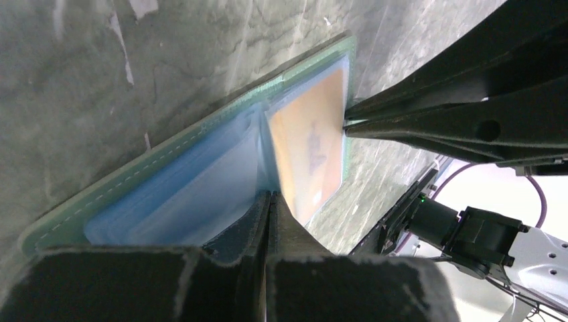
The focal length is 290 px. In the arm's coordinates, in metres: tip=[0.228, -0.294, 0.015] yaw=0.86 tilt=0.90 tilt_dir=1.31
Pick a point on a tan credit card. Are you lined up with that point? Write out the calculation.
Tan credit card: pixel (306, 124)
Where the gripper would land if lowered vertically: (262, 191)
Gap right in the image ~ 0.026 m
Gap up in the image ~ 0.033 m
Image right, in the arm's axes = (cos(yaw), sin(yaw)) = (cos(0.86), sin(0.86)) = (0.652, 0.758)
Image up, in the arm's axes = (-sin(yaw), cos(yaw)) = (-0.758, 0.652)
Move = gap right * image right + gap up * image up = 0.026 * (0.652, 0.758) + 0.033 * (-0.758, 0.652) = (-0.008, 0.041) m
Goal = tip + move = (0.228, -0.294) + (-0.008, 0.041) = (0.220, -0.253) m
Distance to move = sqrt((-0.008)**2 + 0.041**2) = 0.042 m
Lined up (within 0.02 m)? 0.042 >= 0.02, so no
